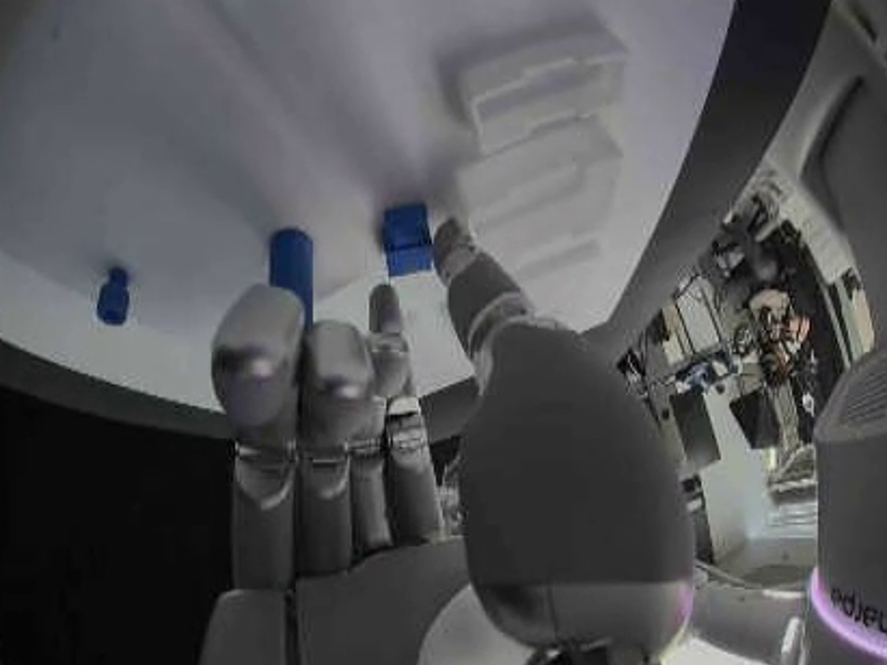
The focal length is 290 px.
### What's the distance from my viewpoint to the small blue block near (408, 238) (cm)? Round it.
11 centimetres

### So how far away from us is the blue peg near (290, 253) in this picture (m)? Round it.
0.09 metres

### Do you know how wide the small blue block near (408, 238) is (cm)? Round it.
2 centimetres

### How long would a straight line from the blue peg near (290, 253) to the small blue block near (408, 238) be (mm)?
44 millimetres

